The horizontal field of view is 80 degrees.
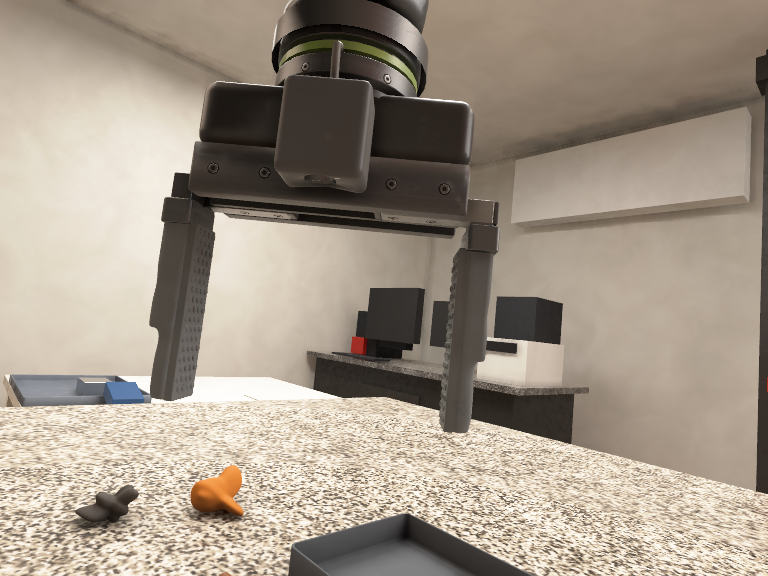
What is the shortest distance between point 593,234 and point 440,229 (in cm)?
404.7

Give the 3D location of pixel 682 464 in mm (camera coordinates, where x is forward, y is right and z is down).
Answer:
(3171, 2061, 1219)

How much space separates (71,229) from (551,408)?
3.212 m

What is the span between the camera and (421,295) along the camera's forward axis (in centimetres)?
363.5

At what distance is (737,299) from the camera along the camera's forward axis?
10.089 ft

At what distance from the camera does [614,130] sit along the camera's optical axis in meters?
3.816

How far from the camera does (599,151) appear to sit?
3684mm

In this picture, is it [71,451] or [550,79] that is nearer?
[71,451]

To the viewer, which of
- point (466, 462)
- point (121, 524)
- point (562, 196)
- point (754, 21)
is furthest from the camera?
point (562, 196)

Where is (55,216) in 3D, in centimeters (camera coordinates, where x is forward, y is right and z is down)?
(283.1, -202.5, -44.1)

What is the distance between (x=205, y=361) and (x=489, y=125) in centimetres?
302.0

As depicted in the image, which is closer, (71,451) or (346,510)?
(346,510)

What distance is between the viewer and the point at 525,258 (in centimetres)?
428.6

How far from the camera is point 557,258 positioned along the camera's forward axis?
4.054m

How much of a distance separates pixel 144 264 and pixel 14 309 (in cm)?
75.8

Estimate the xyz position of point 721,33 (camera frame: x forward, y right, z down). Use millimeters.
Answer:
(2580, 1896, -1430)

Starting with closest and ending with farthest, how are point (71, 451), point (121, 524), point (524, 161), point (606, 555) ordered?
point (121, 524) → point (606, 555) → point (71, 451) → point (524, 161)

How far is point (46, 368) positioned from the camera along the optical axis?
280.0cm

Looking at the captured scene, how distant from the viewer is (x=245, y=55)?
10.743ft

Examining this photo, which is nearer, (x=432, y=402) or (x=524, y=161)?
(x=432, y=402)

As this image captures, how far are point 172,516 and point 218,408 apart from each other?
75.4cm

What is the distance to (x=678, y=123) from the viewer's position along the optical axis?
3289mm

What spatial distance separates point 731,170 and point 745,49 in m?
0.724
